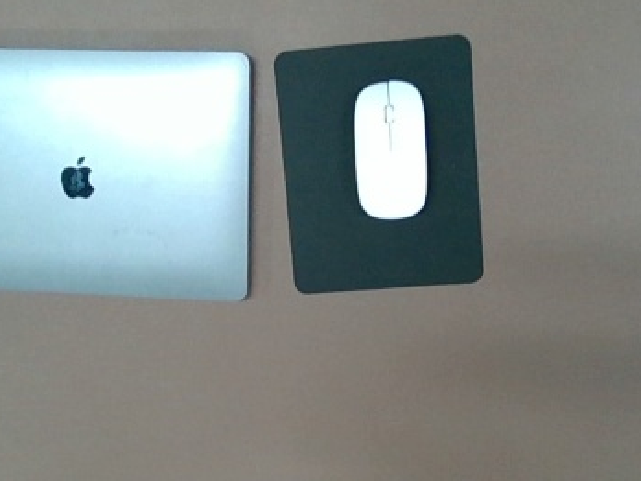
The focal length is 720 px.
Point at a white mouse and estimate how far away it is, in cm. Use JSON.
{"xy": [389, 107], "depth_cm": 58.1}
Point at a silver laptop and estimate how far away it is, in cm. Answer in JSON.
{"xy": [78, 172], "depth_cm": 61.9}
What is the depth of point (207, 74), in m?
0.60
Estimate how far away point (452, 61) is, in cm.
59.1
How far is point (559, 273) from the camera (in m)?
0.61
